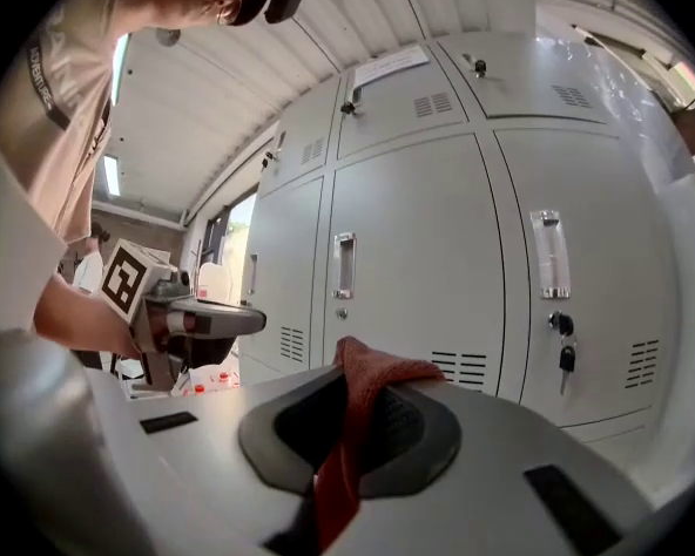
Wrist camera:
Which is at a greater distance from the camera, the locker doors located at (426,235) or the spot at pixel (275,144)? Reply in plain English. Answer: I think the spot at pixel (275,144).
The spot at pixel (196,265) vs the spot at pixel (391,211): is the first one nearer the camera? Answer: no
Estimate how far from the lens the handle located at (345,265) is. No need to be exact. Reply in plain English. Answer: Roughly 11 in.
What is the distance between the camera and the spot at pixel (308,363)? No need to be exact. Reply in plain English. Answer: About 12 in.
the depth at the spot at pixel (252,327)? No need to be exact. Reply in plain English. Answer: Close to 7 in.
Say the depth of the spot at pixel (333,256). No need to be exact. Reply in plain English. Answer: Roughly 12 in.
